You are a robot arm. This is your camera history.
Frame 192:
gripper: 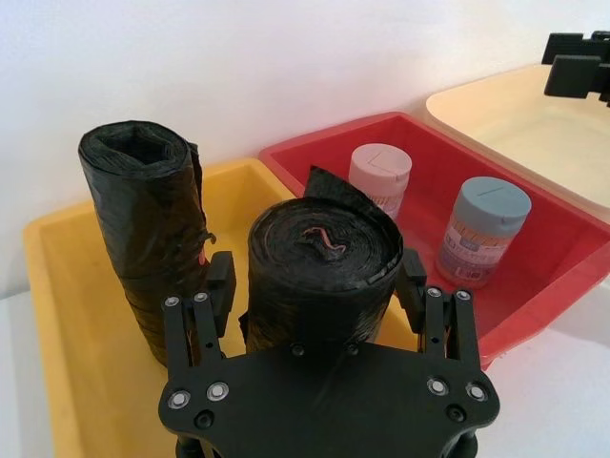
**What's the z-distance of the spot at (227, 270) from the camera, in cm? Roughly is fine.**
16 cm

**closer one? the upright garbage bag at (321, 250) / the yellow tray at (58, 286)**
the upright garbage bag

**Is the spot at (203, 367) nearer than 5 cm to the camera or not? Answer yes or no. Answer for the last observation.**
no

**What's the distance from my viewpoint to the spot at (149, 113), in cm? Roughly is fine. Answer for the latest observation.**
27 cm

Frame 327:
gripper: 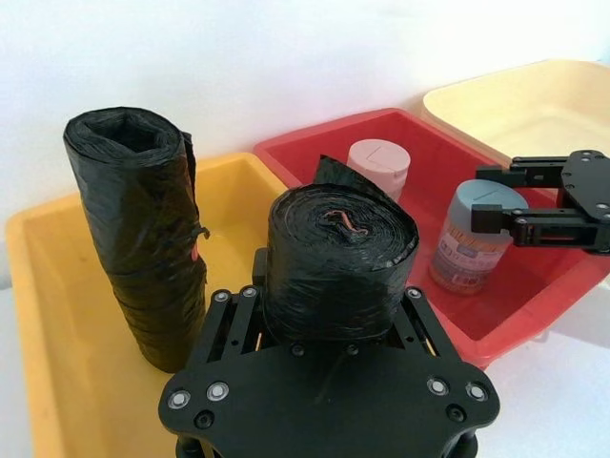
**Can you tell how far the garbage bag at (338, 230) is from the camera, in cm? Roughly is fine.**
12 cm

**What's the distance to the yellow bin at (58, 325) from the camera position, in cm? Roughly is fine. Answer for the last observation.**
23 cm

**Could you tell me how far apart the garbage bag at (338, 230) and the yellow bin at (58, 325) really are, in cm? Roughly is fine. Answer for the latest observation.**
21 cm

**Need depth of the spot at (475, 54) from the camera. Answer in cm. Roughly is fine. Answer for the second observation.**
47 cm

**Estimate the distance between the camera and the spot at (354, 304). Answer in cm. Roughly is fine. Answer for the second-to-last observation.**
12 cm

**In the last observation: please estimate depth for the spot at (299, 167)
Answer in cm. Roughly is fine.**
37 cm

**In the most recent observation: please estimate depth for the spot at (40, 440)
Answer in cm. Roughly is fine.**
16 cm

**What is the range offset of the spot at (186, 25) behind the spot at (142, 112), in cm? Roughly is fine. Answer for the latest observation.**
8 cm

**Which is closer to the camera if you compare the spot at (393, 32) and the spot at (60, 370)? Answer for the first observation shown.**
the spot at (60, 370)

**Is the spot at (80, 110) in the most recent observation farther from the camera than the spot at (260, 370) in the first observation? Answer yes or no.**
yes

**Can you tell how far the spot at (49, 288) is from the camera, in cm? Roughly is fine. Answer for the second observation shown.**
25 cm

